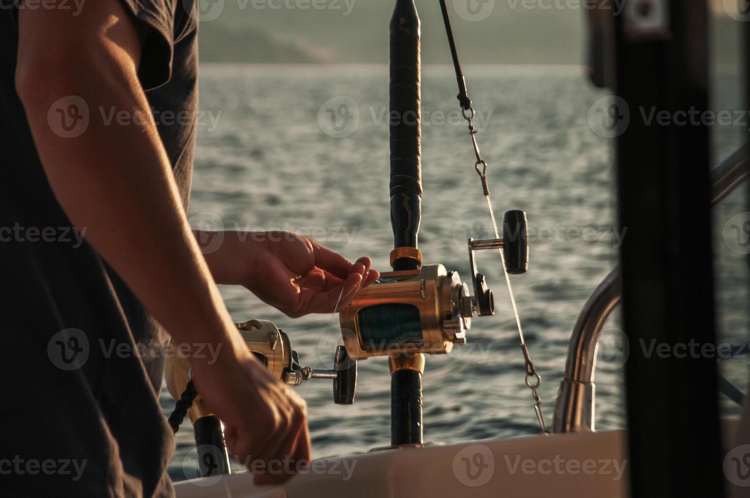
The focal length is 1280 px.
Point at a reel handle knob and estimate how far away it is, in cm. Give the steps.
Position in the image: (515, 241)
Edges: (513, 209), (518, 274)
Apparent size = sqrt((518 - 513)^2 + (274 - 209)^2) = 65 px
Actual size: about 6.1 cm
Distance = focal length * actual size / apparent size = 1280 * 6.1 / 65 = 120.1 cm
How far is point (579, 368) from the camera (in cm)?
118.3
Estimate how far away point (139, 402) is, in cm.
88.8
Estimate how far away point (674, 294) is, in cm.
68.0
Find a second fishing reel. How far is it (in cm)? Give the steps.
Position in the image: (428, 300)
Edges: (346, 346), (527, 244)
Apparent size = sqrt((527 - 346)^2 + (346 - 244)^2) = 208 px
Actual size: about 19.4 cm
Distance = focal length * actual size / apparent size = 1280 * 19.4 / 208 = 119.4 cm
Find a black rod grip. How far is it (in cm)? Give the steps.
Position in the image: (406, 407)
Edges: (406, 368), (406, 443)
Apparent size = 443 - 368 = 75 px
Actual size: about 7.2 cm
Distance = focal length * actual size / apparent size = 1280 * 7.2 / 75 = 122.9 cm
